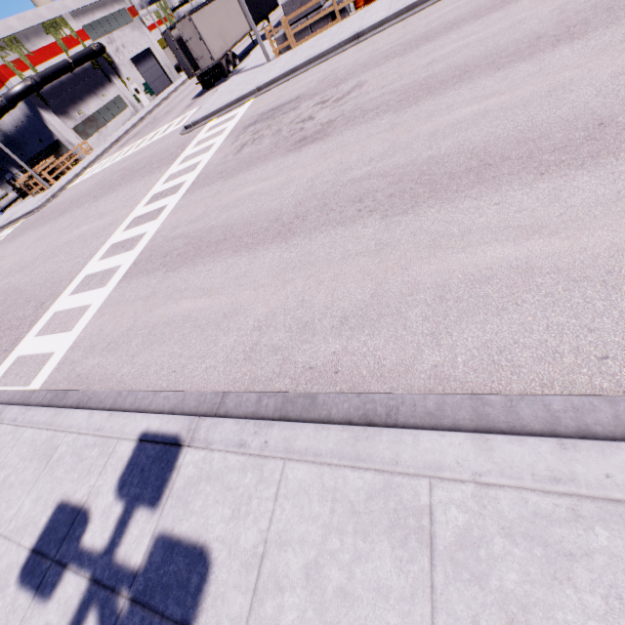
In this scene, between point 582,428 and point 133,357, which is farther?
point 133,357

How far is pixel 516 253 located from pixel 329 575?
3480 millimetres

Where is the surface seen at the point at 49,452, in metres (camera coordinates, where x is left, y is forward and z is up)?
(3.74, 4.44, -1.99)

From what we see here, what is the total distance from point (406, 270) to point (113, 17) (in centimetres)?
5584

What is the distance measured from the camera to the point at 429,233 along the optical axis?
4.18 m

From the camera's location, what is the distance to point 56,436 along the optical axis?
461cm

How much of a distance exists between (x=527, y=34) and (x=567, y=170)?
16.4 feet

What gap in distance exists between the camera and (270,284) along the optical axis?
505cm

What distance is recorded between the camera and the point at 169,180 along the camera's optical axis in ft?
40.0

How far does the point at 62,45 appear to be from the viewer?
32.6 m

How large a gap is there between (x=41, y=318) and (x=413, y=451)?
1066 cm

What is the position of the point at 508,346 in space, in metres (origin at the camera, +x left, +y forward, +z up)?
(-1.79, 2.86, -0.31)

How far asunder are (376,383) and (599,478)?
172 cm

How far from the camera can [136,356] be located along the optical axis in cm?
548

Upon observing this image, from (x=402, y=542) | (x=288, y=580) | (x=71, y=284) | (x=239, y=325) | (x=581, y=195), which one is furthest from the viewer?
(x=71, y=284)

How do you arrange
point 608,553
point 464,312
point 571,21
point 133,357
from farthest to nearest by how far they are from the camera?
point 571,21 > point 133,357 > point 464,312 > point 608,553

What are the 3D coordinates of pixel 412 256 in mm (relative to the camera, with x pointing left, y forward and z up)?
(-1301, 4062, 730)

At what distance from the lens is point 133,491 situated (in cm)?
337

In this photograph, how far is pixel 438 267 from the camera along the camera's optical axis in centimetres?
376

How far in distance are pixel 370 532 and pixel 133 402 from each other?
3892 millimetres

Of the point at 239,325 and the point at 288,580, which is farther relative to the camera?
the point at 239,325

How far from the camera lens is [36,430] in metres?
4.94

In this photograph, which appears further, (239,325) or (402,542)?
(239,325)
